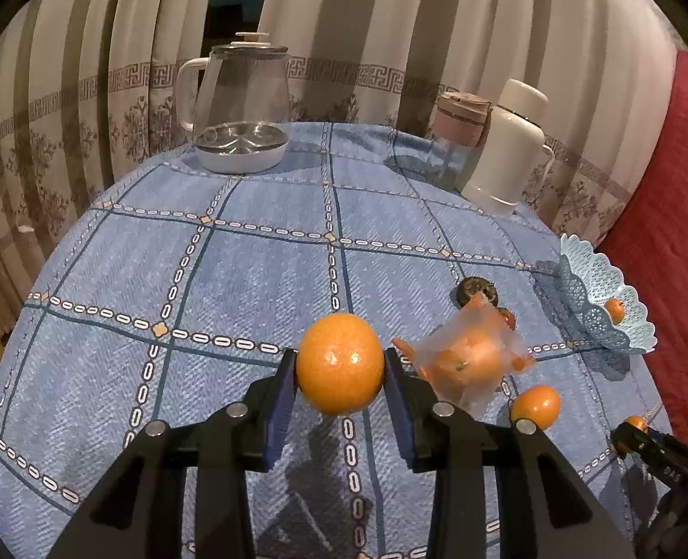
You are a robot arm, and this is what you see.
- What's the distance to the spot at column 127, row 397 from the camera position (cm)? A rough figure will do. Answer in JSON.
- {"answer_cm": 12}
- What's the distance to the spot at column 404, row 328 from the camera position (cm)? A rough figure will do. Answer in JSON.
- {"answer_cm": 21}
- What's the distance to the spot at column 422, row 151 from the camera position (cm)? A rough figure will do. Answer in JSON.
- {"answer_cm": 51}
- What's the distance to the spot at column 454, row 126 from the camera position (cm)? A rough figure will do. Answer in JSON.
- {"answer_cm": 38}
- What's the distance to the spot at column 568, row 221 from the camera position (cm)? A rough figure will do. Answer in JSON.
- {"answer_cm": 68}
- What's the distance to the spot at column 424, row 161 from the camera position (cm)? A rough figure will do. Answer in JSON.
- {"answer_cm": 50}
